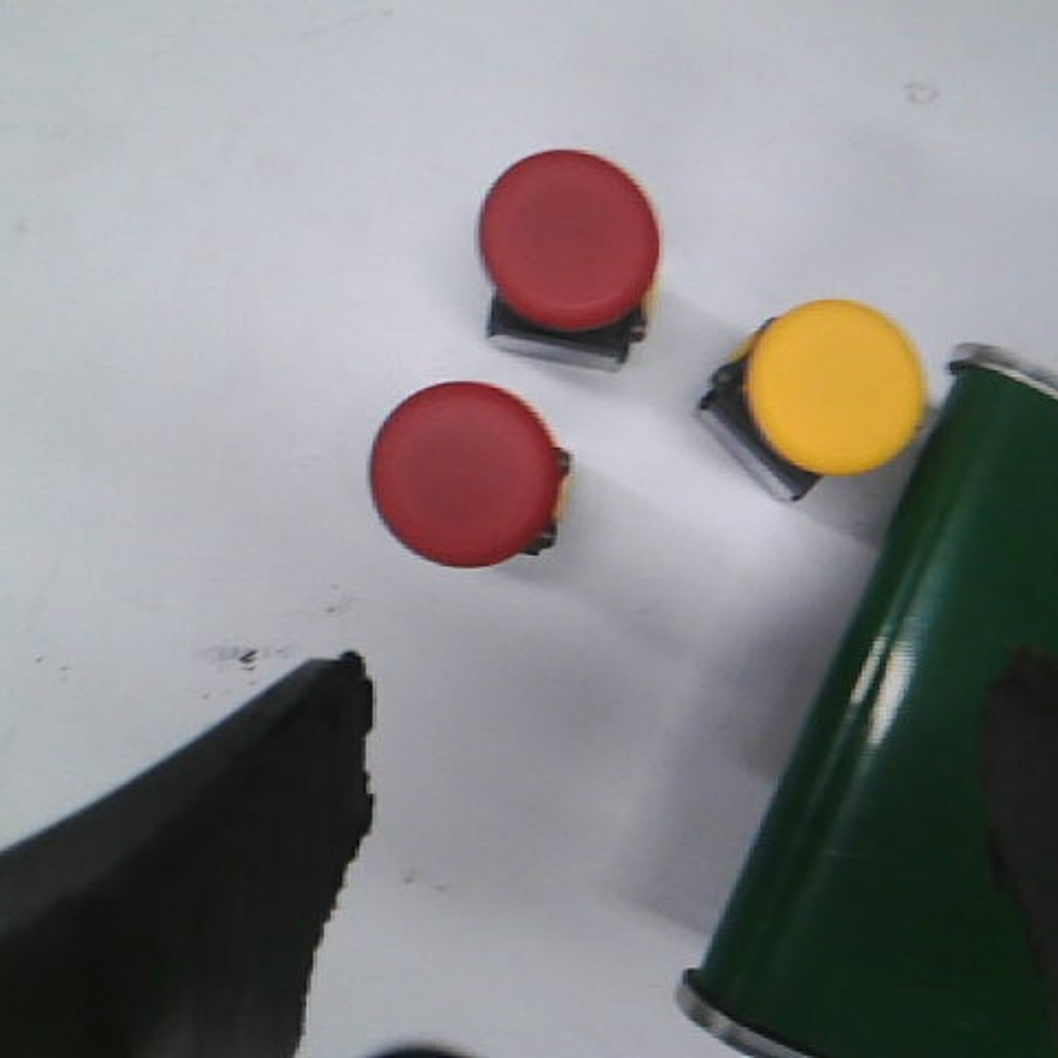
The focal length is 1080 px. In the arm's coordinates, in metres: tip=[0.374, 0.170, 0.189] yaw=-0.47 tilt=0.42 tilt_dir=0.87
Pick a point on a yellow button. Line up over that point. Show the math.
Yellow button: pixel (838, 386)
Spot straight below the gripper: (597, 634)
Offset right in the image ≈ 0.045 m
Offset up in the image ≈ 0.061 m
Image right, in the arm's axes = (cos(yaw), sin(yaw)) = (cos(-0.47), sin(-0.47)) = (0.892, -0.453)
Image up, in the arm's axes = (-sin(yaw), cos(yaw)) = (0.453, 0.892)
Move = offset right × image right + offset up × image up = 0.045 × (0.892, -0.453) + 0.061 × (0.453, 0.892) = (0.068, 0.034) m
New position = tip + move = (0.374, 0.170) + (0.068, 0.034) = (0.442, 0.204) m
Distance to move = √(0.068² + 0.034²) = 0.076 m
Lined up to begin with (within 0.02 m)? 0.076 ≥ 0.02, so no
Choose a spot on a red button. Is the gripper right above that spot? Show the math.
Red button: pixel (567, 230)
Spot straight below the gripper: (597, 634)
Offset right in the image ≈ -0.014 m
Offset up in the image ≈ 0.091 m
Image right, in the arm's axes = (cos(yaw), sin(yaw)) = (cos(-0.47), sin(-0.47)) = (0.892, -0.453)
Image up, in the arm's axes = (-sin(yaw), cos(yaw)) = (0.453, 0.892)
Move = offset right × image right + offset up × image up = -0.014 × (0.892, -0.453) + 0.091 × (0.453, 0.892) = (0.029, 0.088) m
New position = tip + move = (0.374, 0.170) + (0.029, 0.088) = (0.403, 0.258) m
Distance to move = √(0.029² + 0.088²) = 0.093 m
Lined up (within 0.02 m)? 0.093 ≥ 0.02, so no
